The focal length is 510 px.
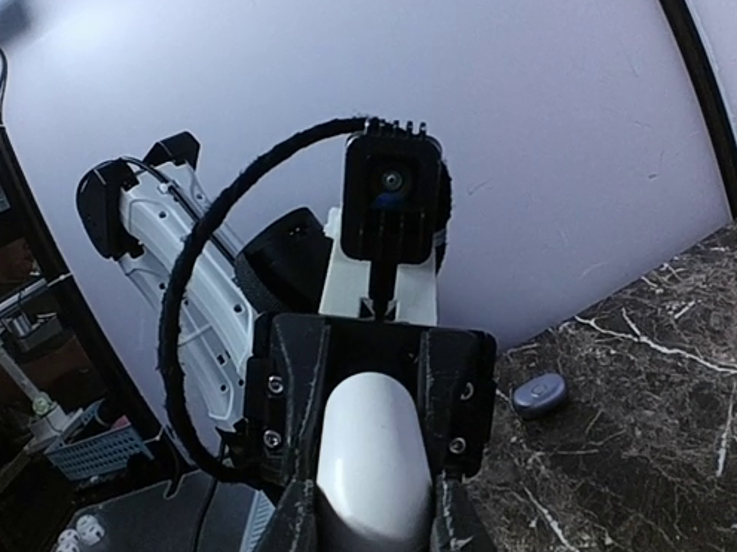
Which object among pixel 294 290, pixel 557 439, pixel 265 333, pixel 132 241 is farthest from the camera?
pixel 557 439

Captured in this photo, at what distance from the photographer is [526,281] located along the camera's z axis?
0.708 metres

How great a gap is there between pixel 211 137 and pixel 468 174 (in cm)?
34.8

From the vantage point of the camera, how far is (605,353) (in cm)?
54.9

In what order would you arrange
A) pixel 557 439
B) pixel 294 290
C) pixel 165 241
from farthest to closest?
pixel 557 439
pixel 165 241
pixel 294 290

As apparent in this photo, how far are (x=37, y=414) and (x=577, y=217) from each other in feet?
4.289

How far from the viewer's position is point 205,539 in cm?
55.1

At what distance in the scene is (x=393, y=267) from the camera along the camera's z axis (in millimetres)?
203

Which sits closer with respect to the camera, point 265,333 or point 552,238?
point 265,333

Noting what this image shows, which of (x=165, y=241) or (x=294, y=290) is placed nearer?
(x=294, y=290)

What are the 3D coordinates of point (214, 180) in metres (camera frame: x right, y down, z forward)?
(-0.205, -0.126, 0.649)

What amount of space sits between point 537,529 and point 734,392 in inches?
8.71

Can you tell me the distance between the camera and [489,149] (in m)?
0.662

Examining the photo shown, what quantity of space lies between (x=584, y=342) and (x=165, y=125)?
61.3 centimetres

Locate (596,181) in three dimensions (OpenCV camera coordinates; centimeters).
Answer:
(33.3, -13.4, 68.3)

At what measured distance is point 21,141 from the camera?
61.4cm

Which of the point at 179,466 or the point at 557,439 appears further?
the point at 179,466

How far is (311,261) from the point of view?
0.912 feet

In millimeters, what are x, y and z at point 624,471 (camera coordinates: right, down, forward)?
(218, 170, 378)

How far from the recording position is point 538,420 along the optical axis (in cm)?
50.5

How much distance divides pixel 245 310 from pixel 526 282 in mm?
485

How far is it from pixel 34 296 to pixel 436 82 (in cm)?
76.3

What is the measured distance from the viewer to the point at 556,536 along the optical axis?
1.167ft
